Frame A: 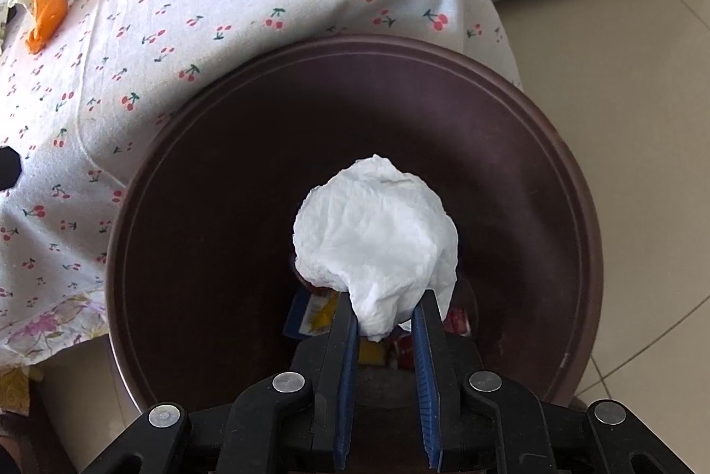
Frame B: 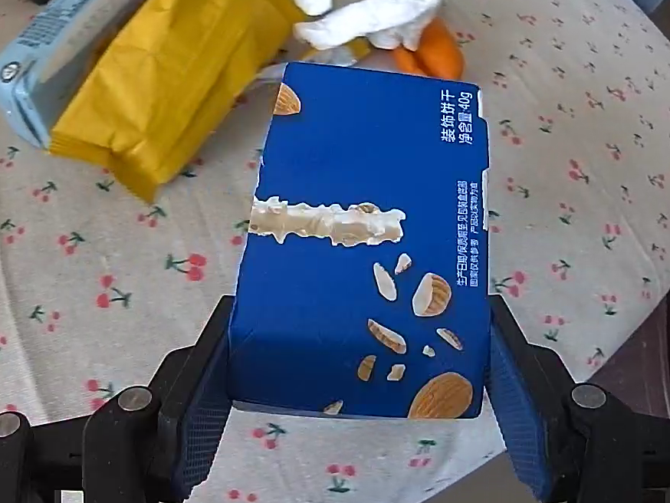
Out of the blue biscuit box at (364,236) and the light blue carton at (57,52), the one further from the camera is the light blue carton.
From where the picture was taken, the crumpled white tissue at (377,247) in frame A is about 4.7 inches away.
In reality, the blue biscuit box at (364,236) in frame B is 2.2 inches wide.
